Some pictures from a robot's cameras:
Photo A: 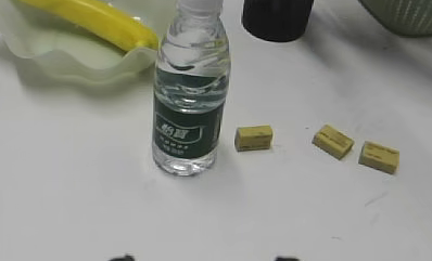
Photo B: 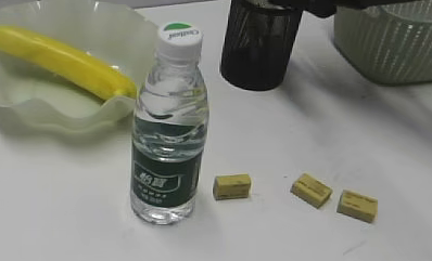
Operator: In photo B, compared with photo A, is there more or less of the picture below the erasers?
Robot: less
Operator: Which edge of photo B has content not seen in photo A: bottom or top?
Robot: top
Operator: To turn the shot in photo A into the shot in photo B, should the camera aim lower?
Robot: no
